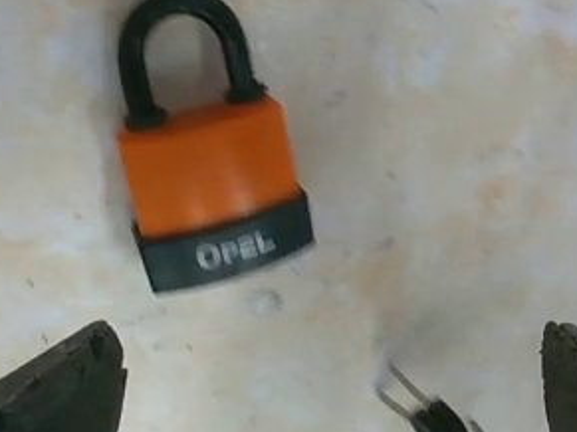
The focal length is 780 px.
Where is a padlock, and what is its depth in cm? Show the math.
Location: (211, 173)
Endpoints: (121, 154), (282, 111)
Size in the image = sqrt((282 - 121)^2 + (154 - 111)^2) = 167 px
Actual size: about 4.1 cm
Depth = focal length * actual size / size in the image = 780 * 4.1 / 167 = 19.1 cm
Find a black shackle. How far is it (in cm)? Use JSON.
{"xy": [185, 0], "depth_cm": 18.2}
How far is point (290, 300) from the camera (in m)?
0.245
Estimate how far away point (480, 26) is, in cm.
23.0
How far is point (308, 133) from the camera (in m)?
0.221
